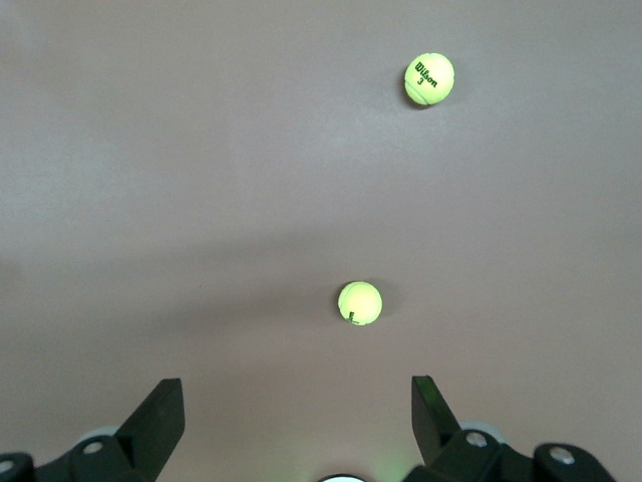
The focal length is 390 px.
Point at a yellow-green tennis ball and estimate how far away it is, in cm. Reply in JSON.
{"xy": [428, 75], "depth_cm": 52.2}
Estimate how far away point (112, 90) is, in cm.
59.0
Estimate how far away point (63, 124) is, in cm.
59.9
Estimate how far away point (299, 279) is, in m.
0.64
